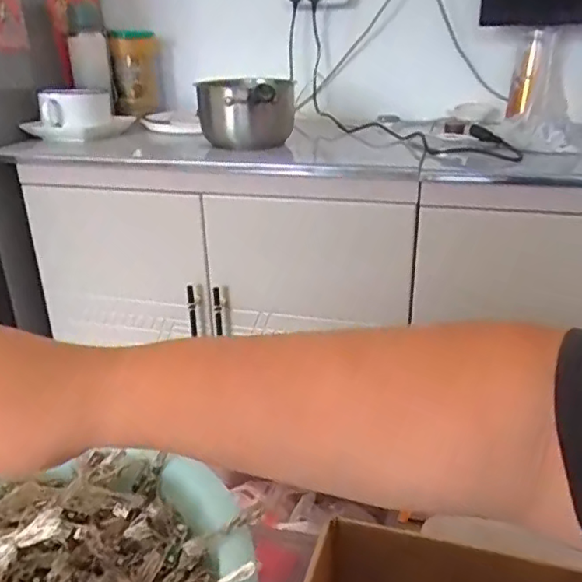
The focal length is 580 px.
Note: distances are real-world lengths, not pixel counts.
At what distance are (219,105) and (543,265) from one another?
648mm

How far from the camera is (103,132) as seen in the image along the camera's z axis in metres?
1.235

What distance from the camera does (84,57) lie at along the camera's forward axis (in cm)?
133.9

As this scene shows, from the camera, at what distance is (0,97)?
3.826 feet

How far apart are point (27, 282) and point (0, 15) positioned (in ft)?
1.755

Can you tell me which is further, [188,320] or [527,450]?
[188,320]

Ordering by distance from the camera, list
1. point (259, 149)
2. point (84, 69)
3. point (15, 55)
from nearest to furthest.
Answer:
point (259, 149) → point (15, 55) → point (84, 69)

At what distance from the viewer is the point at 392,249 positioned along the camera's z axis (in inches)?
42.69

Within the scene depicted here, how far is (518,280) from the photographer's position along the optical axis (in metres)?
1.097

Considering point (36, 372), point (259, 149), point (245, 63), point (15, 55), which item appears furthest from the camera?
point (245, 63)

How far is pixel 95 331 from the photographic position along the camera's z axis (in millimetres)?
1252

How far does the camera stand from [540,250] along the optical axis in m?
1.006

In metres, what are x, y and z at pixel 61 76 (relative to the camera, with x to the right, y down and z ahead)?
(-0.531, -0.497, 1.347)

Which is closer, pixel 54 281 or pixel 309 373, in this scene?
pixel 309 373

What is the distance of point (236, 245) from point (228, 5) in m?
0.626

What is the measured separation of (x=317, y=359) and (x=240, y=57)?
1425 millimetres

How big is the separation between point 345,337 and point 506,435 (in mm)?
89

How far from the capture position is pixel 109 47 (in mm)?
1356

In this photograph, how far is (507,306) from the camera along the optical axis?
3.865 feet

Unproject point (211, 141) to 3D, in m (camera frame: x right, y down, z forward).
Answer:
(-0.149, -0.280, 1.087)

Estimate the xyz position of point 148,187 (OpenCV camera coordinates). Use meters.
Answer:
(-0.252, -0.183, 1.025)

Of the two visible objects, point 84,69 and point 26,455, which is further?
point 84,69

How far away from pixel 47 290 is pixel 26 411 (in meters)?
1.088
